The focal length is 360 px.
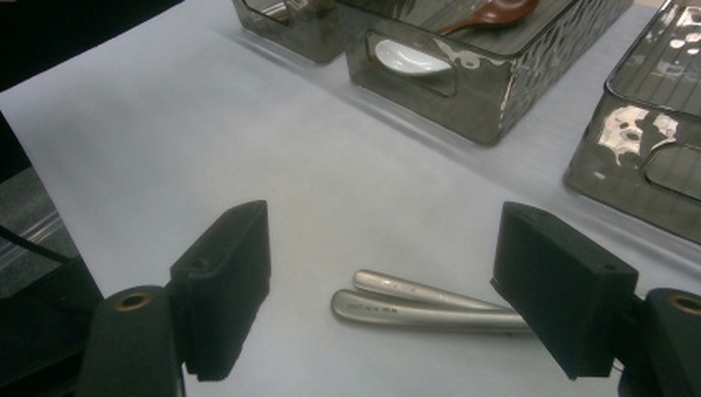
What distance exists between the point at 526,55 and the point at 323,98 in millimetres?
172

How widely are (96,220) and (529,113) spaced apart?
35.0 centimetres

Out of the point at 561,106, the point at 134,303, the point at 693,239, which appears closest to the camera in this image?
the point at 134,303

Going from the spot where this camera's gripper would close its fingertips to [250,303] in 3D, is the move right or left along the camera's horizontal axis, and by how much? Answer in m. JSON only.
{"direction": "left", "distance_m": 0.032}

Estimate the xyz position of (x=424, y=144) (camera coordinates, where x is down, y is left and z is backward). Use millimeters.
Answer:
(-42, -57, -277)

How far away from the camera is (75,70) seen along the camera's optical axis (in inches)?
16.50

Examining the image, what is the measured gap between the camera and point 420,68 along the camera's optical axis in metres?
0.304

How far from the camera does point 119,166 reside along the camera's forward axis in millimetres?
314

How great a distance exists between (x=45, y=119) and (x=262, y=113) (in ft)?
0.783

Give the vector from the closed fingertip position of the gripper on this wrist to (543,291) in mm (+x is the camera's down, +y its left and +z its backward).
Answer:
(15, -35, 31)

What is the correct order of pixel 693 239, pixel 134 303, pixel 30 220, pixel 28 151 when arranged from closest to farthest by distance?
pixel 134 303 < pixel 693 239 < pixel 28 151 < pixel 30 220

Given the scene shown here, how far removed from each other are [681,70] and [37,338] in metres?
0.516

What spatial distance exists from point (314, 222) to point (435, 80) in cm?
13.5

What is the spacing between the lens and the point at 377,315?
20.1 cm

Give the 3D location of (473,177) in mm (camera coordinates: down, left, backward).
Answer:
(-15, -87, -252)

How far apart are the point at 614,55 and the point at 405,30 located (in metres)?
0.199

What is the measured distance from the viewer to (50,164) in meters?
0.327

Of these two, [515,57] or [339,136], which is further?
[339,136]

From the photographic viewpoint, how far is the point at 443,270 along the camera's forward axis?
0.711 ft

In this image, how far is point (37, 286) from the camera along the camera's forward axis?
414 mm

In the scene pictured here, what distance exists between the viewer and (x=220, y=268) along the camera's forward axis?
2.63 inches

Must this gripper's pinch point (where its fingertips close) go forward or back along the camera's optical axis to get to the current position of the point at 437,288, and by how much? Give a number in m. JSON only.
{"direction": "forward", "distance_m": 0.095}

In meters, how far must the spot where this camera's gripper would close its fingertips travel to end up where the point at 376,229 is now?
0.129

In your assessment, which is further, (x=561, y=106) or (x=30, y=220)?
(x=30, y=220)

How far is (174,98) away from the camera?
360 millimetres

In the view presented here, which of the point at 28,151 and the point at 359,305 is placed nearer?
the point at 359,305

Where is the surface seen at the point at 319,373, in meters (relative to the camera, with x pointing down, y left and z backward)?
(0.094, 0.016, -0.193)
